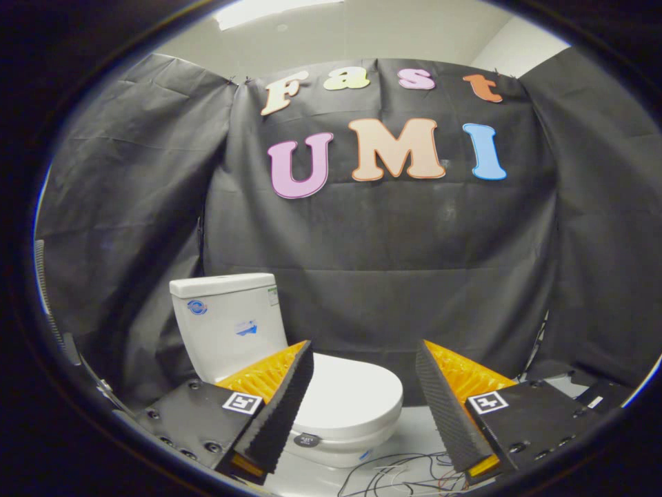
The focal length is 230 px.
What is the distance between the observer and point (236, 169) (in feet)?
3.19

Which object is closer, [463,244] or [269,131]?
[463,244]

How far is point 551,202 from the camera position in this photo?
60.7 cm

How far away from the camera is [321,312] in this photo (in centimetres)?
87.9

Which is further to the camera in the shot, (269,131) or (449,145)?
(269,131)

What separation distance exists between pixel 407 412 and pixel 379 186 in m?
1.07

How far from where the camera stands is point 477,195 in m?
0.70

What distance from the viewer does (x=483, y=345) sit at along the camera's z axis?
0.71m

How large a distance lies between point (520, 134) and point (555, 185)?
1.023 ft

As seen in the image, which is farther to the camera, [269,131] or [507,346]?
[269,131]

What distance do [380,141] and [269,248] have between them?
25.80 inches

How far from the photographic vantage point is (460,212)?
725 millimetres

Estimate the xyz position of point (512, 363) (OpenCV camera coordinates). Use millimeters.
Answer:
(837, 640, 681)

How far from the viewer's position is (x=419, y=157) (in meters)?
0.73

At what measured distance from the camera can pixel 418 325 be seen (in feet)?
2.59

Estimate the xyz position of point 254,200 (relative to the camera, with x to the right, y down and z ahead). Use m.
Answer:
(-0.344, -0.242, 0.947)

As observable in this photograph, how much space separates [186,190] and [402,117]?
0.98m

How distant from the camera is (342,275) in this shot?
33.54 inches

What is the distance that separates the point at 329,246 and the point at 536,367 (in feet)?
4.17

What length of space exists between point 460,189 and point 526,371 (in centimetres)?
114.3

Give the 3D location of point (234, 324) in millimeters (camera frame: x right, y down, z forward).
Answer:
(-287, 241, 574)
